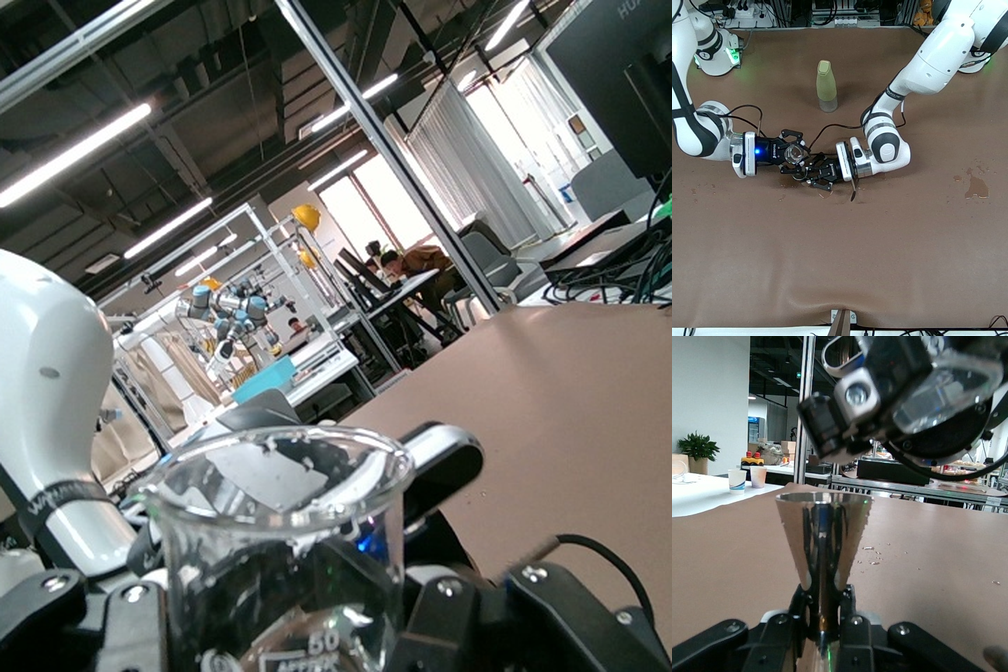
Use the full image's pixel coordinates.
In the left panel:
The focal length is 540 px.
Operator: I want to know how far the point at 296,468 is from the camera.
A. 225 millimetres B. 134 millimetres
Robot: B.
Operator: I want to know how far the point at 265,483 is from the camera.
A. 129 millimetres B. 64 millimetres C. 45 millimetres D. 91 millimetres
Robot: A.
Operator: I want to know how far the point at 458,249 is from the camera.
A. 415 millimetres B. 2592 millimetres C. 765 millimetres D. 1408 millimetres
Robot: D.
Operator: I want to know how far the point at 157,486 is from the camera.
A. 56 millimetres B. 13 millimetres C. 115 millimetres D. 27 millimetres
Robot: C.
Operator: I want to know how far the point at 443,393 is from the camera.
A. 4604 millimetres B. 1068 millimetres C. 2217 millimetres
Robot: B.
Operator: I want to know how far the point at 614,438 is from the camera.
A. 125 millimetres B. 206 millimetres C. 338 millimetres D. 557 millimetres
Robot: D.
